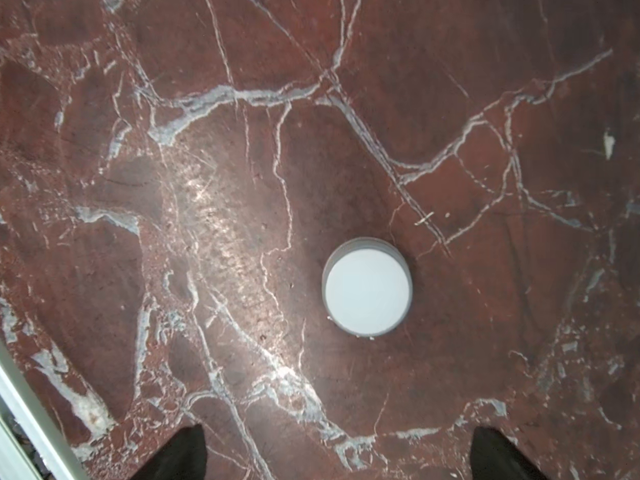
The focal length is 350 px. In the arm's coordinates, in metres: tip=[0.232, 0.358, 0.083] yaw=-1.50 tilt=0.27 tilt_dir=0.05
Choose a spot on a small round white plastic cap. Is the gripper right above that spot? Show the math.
Small round white plastic cap: pixel (368, 288)
Spot straight below the gripper: (336, 331)
Offset right in the picture ≈ 0.014 m
Offset up in the picture ≈ 0.025 m
Picture right, in the arm's axes = (cos(yaw), sin(yaw)) = (cos(-1.50), sin(-1.50)) = (0.071, -0.997)
Picture up, in the arm's axes = (-sin(yaw), cos(yaw)) = (0.997, 0.071)
Move = offset right × picture right + offset up × picture up = 0.014 × (0.071, -0.997) + 0.025 × (0.997, 0.071) = (0.026, -0.012) m
New position = tip + move = (0.232, 0.358) + (0.026, -0.012) = (0.258, 0.346) m
Distance to move = √(0.026² + (-0.012)²) = 0.029 m
Lined up (within 0.02 m)? 0.029 ≥ 0.02, so no
